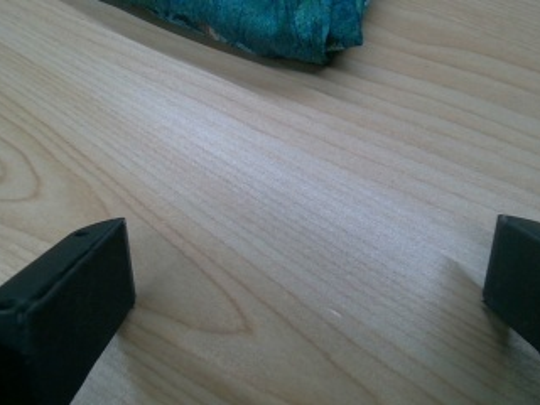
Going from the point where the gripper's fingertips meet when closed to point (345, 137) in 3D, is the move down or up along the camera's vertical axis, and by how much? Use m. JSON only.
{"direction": "up", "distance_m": 0.028}

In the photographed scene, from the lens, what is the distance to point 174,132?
0.124 metres

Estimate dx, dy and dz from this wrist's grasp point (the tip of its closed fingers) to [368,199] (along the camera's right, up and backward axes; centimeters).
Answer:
(2.1, 0.7, 0.1)

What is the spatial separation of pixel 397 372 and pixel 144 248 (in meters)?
0.075

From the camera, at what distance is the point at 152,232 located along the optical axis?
4.23 inches

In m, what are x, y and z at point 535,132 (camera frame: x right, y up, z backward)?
(0.089, 0.023, -0.121)

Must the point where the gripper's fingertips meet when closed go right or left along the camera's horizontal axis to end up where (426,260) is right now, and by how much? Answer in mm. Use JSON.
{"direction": "right", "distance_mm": 35}

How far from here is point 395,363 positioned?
0.298 ft

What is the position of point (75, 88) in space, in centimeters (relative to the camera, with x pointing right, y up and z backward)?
(-7.1, 4.2, -13.4)

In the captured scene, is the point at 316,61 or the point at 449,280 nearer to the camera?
the point at 449,280

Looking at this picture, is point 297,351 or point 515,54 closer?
point 297,351

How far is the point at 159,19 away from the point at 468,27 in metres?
0.125

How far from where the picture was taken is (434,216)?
108mm

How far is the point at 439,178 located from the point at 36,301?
0.108 metres

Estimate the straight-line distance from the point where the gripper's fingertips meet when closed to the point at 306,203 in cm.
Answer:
0.7

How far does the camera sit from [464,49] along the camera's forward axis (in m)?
0.139

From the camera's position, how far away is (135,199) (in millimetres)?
112

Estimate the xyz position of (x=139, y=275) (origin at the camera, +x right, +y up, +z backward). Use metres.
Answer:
(-0.036, -0.020, -0.102)

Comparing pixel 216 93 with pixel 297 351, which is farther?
pixel 216 93

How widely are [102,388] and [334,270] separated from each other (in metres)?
0.066

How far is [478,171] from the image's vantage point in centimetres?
11.5

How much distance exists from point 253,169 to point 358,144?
0.116 feet

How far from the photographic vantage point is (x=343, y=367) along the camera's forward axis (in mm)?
91

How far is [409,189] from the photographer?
0.369ft
